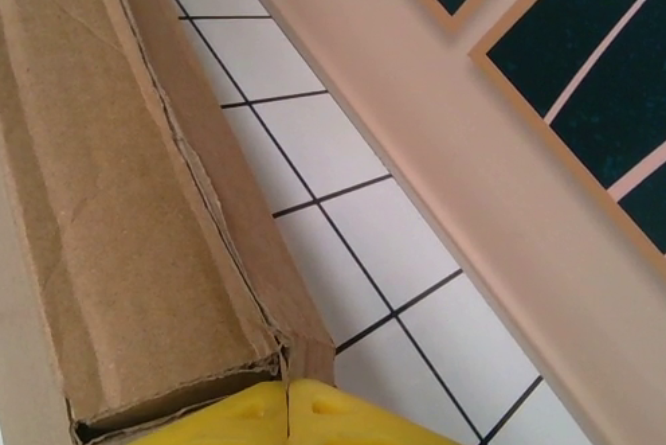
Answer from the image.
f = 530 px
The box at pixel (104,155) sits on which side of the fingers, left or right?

left

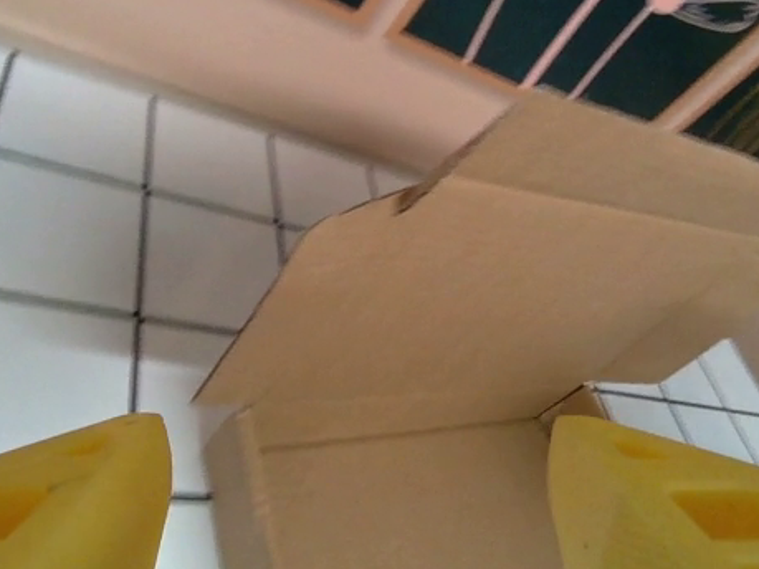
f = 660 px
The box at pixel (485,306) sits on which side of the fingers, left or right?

right

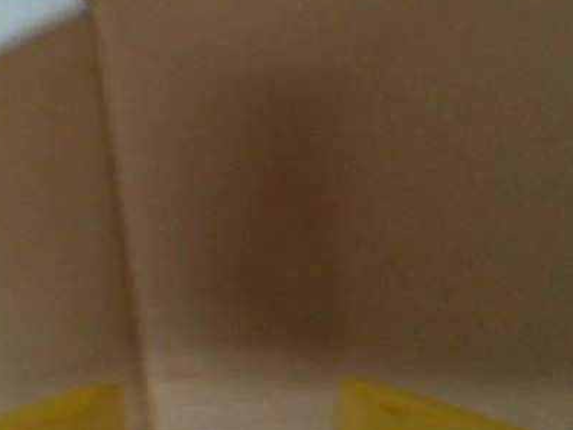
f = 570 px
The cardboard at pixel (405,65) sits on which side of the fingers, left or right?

right

